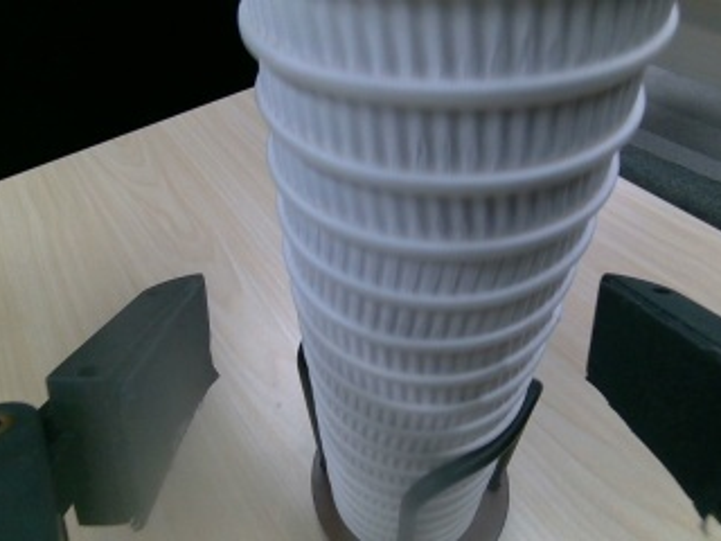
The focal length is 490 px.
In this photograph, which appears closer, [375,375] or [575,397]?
[375,375]

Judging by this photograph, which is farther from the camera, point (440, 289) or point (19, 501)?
point (440, 289)

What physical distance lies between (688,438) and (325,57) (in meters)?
0.081

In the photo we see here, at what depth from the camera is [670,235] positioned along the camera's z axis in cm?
39.8

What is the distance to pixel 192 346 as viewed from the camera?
8.7cm

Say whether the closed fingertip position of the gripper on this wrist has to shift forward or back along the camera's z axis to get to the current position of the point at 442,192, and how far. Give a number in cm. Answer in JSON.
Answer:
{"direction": "back", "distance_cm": 2.9}

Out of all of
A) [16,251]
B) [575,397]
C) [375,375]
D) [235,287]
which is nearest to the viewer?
[375,375]

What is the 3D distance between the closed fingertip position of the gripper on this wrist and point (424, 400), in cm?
3.5

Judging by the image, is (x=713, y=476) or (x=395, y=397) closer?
(x=713, y=476)

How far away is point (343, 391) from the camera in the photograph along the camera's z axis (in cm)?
14.1

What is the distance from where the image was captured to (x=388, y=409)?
136 millimetres

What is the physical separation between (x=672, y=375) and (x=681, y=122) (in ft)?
5.893

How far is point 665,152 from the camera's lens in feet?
5.104

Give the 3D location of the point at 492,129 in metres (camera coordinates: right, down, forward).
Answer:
(0.020, -0.022, 0.076)

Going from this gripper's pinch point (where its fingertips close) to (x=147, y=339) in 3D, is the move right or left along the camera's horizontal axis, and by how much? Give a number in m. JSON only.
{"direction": "left", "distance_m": 0.040}

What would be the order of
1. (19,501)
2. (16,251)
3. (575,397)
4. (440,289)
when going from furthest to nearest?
(16,251) > (575,397) > (440,289) > (19,501)

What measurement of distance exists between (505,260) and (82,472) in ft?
0.258

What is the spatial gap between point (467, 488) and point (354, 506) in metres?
0.051

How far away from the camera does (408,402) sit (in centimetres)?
13.2

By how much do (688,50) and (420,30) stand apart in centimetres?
174.9

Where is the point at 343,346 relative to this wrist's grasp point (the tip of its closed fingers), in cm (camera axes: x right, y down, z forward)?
(-1.2, 1.3, 1.1)

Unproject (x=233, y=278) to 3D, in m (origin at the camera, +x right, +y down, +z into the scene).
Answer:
(-0.101, 0.006, 0.388)

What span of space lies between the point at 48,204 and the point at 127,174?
7.7 cm

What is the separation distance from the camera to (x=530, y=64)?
70 millimetres

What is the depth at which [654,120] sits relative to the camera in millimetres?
1587

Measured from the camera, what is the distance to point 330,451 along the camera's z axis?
192 millimetres

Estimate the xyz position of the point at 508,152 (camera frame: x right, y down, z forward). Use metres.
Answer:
(0.024, -0.019, 0.079)
